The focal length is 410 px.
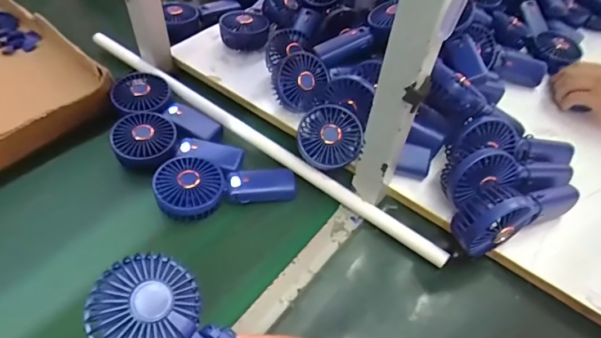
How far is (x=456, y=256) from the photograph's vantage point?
518 mm

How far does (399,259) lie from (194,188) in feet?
0.893

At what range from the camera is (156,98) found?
2.039 feet

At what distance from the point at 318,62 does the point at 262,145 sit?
147 mm

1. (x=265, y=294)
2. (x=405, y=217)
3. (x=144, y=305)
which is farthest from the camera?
(x=405, y=217)

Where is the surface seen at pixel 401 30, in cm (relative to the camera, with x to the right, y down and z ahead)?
(8.7, -11.8, 34.7)

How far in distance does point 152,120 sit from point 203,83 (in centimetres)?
12.9

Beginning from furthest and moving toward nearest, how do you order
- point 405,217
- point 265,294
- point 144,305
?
point 405,217 → point 265,294 → point 144,305

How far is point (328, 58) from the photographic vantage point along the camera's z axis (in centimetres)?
62.8

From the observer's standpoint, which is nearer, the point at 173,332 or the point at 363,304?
the point at 173,332

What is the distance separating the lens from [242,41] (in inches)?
27.30

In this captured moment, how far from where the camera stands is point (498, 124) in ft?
1.701

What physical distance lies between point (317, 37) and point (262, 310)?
16.84 inches

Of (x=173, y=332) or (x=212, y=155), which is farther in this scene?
(x=212, y=155)

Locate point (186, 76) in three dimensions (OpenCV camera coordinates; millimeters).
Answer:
(-193, -156, 686)

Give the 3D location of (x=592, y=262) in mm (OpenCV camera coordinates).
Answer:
(460, 148, 639)

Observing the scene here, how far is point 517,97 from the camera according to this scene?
2.460 feet

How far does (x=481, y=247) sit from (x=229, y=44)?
1.663 ft

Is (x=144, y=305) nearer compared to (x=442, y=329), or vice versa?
(x=144, y=305)

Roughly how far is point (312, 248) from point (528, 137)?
0.321m

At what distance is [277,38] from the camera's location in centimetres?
66.5

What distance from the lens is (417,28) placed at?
33.7 centimetres

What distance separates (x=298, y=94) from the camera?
58.7 centimetres
